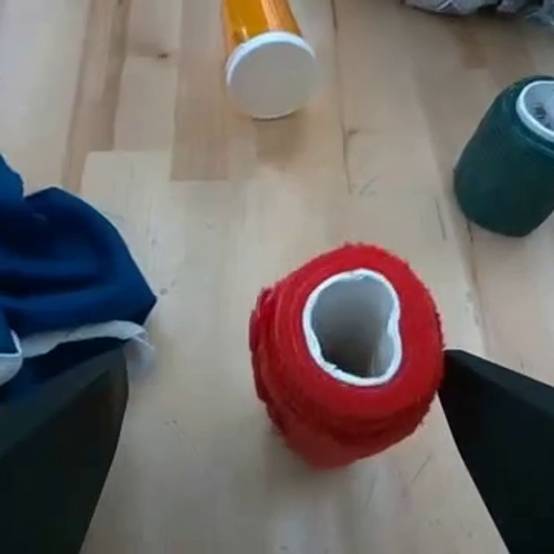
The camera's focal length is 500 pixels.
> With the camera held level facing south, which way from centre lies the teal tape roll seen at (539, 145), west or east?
west
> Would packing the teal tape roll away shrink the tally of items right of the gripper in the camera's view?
yes
